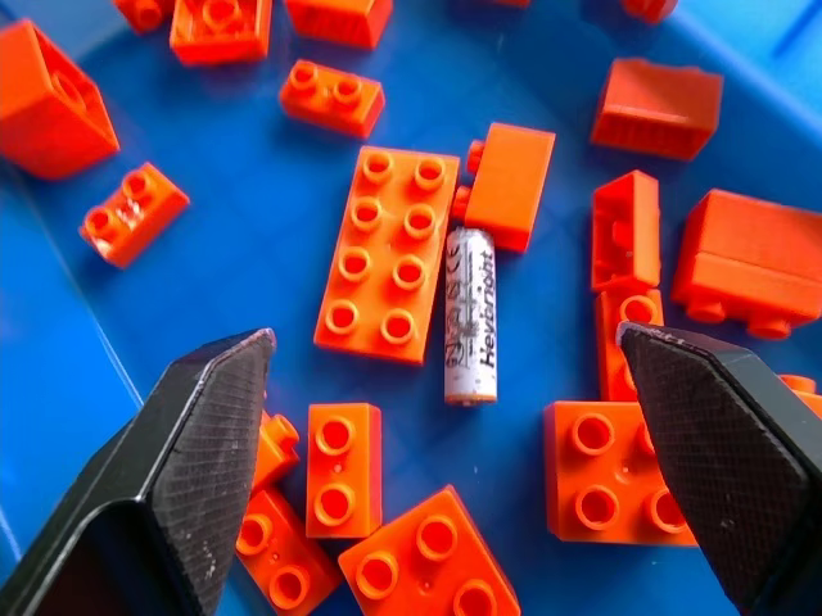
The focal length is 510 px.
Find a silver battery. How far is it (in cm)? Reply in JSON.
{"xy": [469, 247], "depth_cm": 13.8}
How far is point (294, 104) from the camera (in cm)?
16.3
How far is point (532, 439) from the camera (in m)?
0.130
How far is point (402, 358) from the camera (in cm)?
13.3
